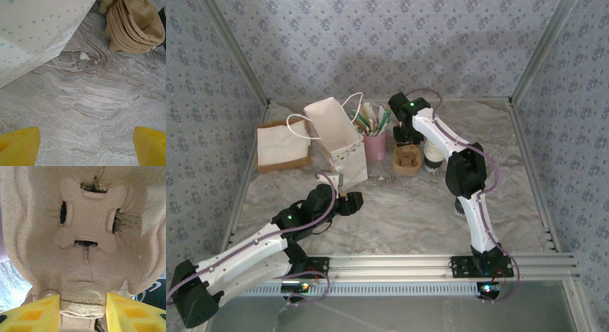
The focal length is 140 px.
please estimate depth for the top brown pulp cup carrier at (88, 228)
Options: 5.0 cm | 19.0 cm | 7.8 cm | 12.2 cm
12.2 cm

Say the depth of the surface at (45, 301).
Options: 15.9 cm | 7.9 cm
7.9 cm

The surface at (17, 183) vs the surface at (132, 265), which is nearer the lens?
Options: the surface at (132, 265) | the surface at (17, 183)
the surface at (17, 183)

